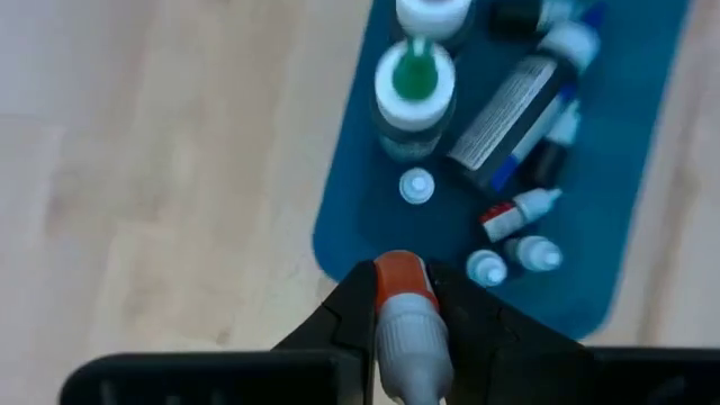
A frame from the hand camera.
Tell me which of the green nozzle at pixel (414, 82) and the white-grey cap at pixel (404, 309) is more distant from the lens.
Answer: Ranking the green nozzle at pixel (414, 82) and the white-grey cap at pixel (404, 309) by depth, the farther comes out as the green nozzle.
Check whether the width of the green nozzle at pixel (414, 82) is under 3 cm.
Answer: yes
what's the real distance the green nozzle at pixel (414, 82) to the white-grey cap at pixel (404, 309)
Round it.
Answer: In the real scene, the green nozzle at pixel (414, 82) and the white-grey cap at pixel (404, 309) are separated by 9 cm, point to point.
